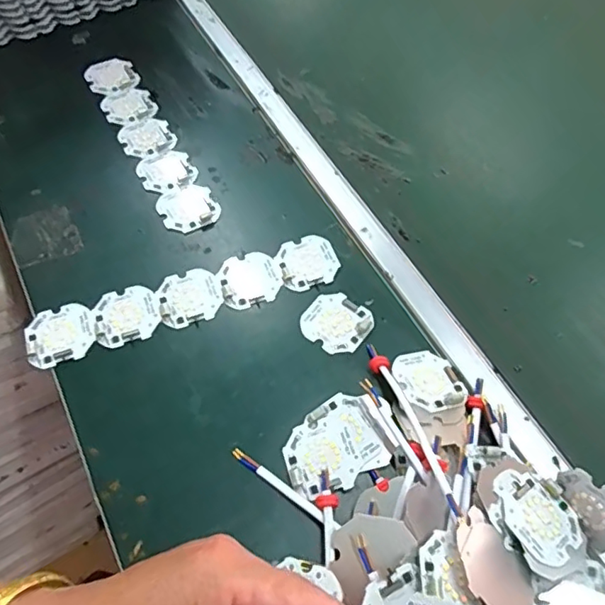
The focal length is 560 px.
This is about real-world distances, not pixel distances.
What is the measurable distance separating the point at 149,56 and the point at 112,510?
0.452 metres

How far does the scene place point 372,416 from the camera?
14.64 inches

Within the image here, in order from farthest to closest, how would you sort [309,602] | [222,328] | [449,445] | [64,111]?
[64,111] → [222,328] → [449,445] → [309,602]

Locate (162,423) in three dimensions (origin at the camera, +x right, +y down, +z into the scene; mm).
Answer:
(-94, 81, 376)

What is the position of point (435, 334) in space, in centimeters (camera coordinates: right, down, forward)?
(9.9, 2.4, 41.6)

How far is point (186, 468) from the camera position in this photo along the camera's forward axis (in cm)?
36.2

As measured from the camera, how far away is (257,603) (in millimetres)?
213

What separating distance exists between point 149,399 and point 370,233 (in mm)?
217

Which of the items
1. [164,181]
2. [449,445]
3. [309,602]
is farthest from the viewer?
[164,181]

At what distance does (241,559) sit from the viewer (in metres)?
0.221

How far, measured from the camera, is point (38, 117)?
531mm

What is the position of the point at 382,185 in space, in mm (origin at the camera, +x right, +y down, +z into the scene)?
(71, -105, 501)

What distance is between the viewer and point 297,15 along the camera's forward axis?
67.0 centimetres

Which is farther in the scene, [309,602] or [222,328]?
[222,328]

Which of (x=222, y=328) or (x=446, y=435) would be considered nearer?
(x=446, y=435)

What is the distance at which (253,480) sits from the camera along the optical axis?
0.356 metres

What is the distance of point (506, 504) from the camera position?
1.077 feet

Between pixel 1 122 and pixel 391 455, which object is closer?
pixel 391 455

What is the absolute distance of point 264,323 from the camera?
0.418 metres

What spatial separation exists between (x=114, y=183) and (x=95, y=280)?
0.330 feet

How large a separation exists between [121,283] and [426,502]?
0.267 m

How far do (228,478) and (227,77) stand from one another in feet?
1.296

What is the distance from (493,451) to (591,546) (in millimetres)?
76
